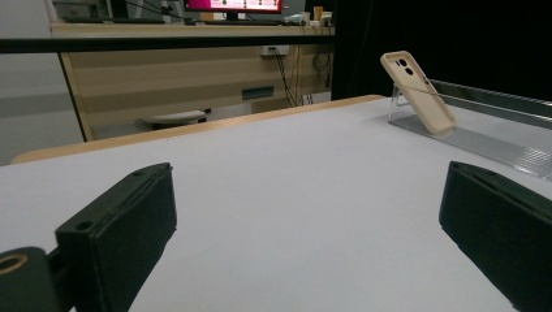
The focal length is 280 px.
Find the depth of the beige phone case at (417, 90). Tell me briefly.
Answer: The camera sees the beige phone case at (417, 90) at a depth of 47.5 cm.
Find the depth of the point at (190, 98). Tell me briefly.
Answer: The camera sees the point at (190, 98) at a depth of 147.5 cm.
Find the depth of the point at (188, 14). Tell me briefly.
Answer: The camera sees the point at (188, 14) at a depth of 168.3 cm.
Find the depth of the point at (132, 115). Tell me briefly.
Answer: The camera sees the point at (132, 115) at a depth of 135.7 cm.
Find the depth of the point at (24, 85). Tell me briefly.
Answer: The camera sees the point at (24, 85) at a depth of 107.4 cm.
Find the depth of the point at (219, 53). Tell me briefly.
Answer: The camera sees the point at (219, 53) at a depth of 145.3 cm.
